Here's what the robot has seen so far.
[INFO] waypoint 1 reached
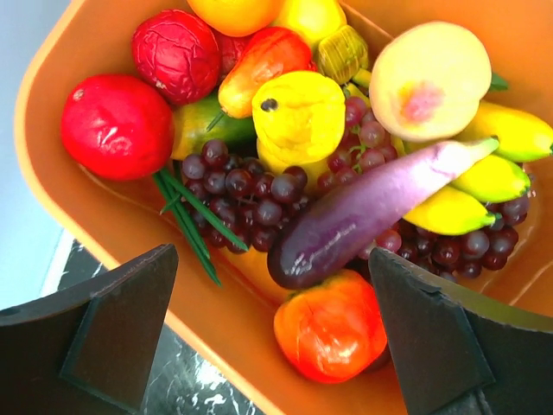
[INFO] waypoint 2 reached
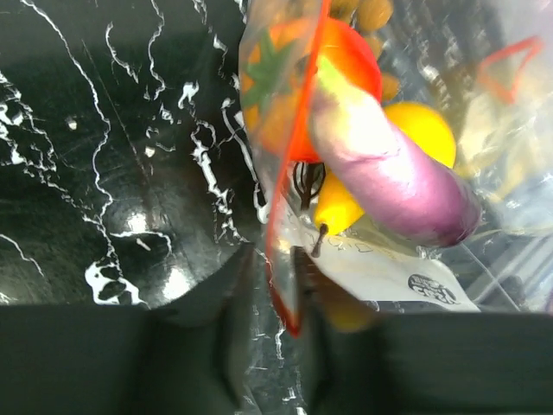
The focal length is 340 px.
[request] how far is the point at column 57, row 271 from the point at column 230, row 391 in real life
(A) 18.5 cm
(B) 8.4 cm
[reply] (A) 18.5 cm
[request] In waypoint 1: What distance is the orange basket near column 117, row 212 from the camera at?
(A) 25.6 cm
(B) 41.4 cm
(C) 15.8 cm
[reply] (A) 25.6 cm
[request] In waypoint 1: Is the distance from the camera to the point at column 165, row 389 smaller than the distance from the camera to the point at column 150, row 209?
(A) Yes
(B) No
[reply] (B) No
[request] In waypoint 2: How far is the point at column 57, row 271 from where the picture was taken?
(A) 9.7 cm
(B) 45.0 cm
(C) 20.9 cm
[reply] (C) 20.9 cm
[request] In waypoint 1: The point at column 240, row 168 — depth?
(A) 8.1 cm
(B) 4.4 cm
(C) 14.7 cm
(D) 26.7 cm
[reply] (D) 26.7 cm
